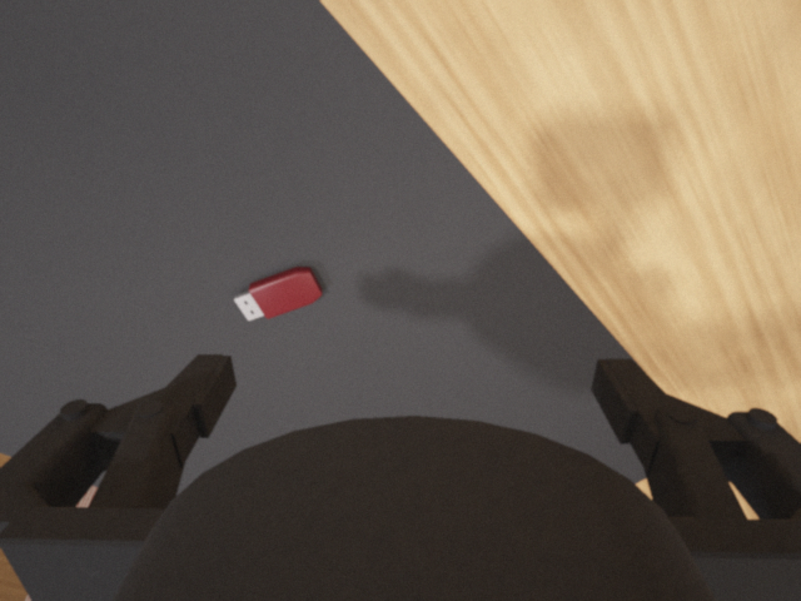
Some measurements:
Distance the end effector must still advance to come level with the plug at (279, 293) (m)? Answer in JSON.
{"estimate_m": 0.106}

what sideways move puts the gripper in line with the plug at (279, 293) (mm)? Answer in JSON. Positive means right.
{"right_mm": -63}

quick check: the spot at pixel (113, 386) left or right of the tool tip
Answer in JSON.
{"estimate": "left"}

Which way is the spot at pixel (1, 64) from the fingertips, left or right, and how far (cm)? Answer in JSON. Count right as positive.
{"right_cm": -14.3}

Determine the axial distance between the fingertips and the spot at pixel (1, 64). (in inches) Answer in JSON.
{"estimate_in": 3.4}

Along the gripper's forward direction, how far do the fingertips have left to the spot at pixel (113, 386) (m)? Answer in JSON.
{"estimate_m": 0.107}

